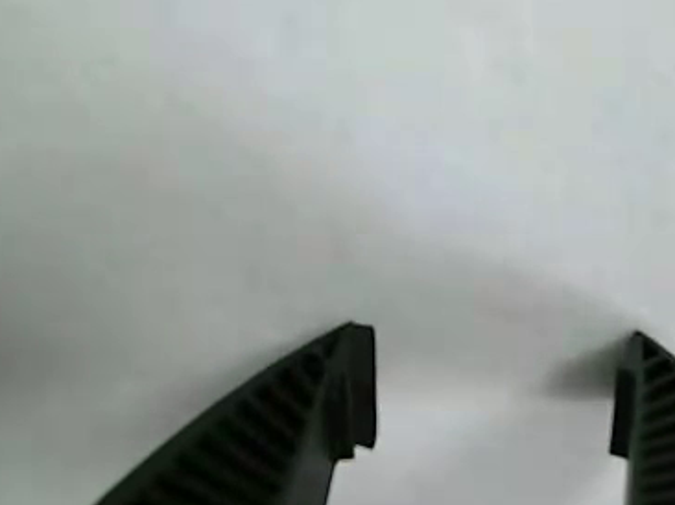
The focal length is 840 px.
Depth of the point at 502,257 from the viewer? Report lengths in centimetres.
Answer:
Maybe 14cm.
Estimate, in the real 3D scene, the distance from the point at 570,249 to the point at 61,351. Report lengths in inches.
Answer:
Just about 4in.
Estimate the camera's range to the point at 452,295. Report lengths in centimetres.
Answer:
That's 14cm.
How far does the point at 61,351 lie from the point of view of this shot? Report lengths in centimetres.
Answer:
The depth is 15cm.
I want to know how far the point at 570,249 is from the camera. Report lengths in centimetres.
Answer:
Close to 14cm.
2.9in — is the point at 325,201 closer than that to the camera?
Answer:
no
